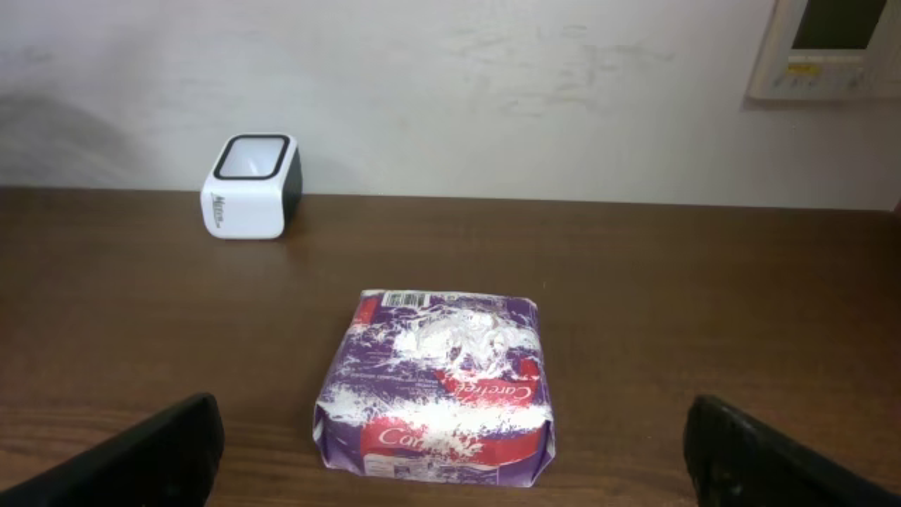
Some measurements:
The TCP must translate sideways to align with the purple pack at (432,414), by 0.8 centimeters left.
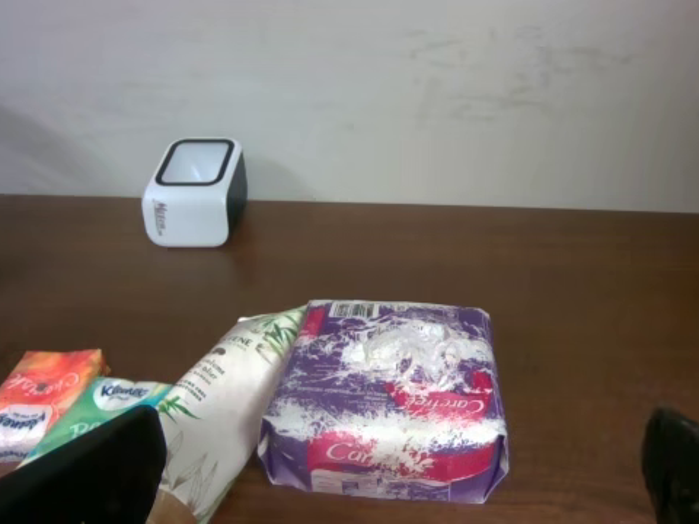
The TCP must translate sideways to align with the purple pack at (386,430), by 0.6 centimeters left.
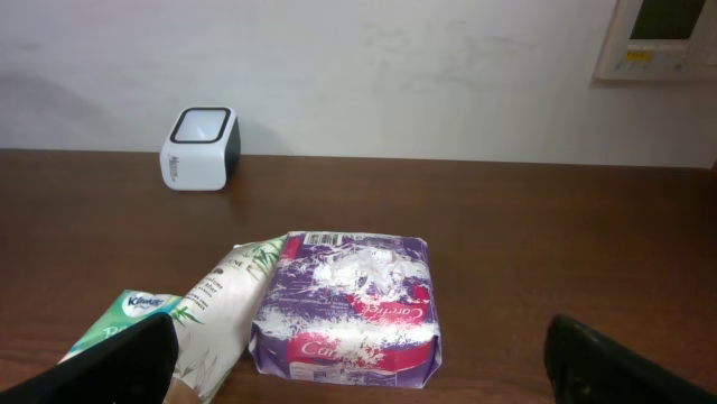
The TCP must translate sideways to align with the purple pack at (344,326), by 0.8 centimeters left.
